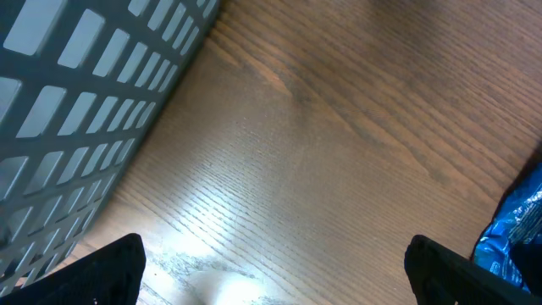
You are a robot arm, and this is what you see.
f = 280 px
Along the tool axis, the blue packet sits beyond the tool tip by 140 millimeters.
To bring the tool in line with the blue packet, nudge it right.
